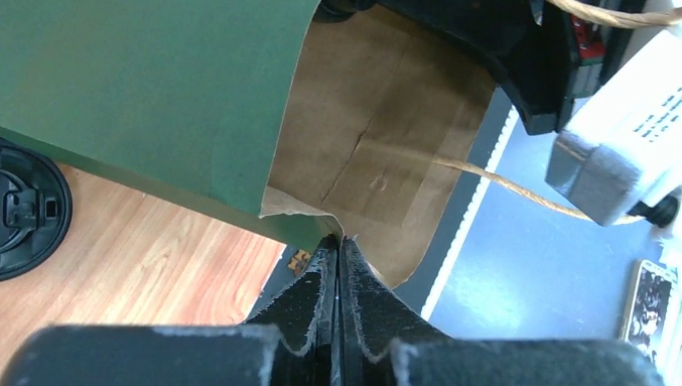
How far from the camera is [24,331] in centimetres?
29.3

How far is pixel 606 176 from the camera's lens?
0.364ft

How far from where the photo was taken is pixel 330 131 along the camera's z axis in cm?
24.9

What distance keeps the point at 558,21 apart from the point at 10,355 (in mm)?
374

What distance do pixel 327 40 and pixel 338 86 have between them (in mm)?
26

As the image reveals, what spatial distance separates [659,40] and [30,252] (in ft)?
1.120

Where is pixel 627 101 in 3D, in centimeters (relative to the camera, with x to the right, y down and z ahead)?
(7.0, -2.3, 10.6)

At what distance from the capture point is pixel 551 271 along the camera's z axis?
1.659 ft

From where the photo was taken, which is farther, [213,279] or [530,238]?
[530,238]

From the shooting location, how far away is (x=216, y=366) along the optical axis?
32 millimetres

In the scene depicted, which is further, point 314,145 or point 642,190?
point 314,145

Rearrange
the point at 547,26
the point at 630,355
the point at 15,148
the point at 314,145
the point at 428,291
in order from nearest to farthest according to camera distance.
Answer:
the point at 630,355, the point at 547,26, the point at 314,145, the point at 15,148, the point at 428,291

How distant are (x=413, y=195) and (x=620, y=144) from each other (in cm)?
13.4

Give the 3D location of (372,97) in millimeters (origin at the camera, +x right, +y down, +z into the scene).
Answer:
(18, -56, 255)

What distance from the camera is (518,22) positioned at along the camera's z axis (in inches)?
8.13

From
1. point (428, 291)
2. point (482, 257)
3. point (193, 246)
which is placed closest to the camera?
point (193, 246)

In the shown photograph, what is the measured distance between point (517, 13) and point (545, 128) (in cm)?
5.8

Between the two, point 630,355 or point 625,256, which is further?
point 625,256

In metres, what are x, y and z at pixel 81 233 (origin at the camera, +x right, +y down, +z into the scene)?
(-0.186, 0.029, 0.309)

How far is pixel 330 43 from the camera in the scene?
24.8 centimetres

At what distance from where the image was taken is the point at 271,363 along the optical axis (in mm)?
32

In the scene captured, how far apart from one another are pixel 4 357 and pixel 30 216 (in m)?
0.097

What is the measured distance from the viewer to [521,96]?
19.6 cm
